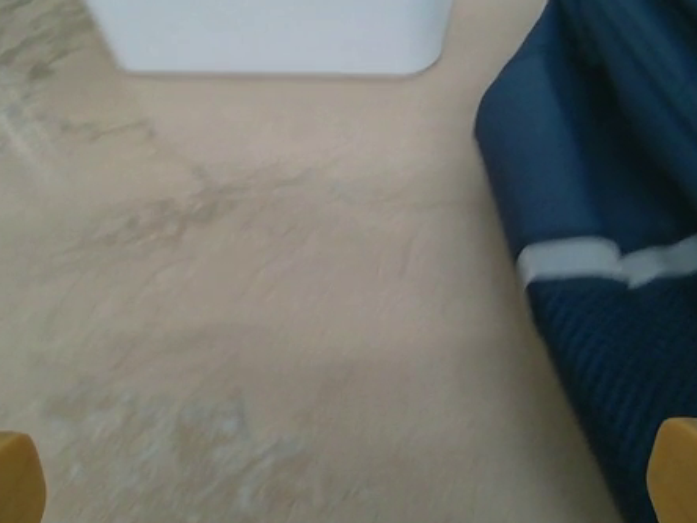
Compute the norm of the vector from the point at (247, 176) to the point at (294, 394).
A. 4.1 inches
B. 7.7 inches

A. 4.1 inches

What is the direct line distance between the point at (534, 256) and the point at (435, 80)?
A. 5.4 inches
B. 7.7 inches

A. 5.4 inches

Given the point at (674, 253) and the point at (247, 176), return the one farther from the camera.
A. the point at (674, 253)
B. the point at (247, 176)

B. the point at (247, 176)

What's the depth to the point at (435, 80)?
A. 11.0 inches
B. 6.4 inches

A. 11.0 inches

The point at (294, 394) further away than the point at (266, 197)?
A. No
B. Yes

A. No

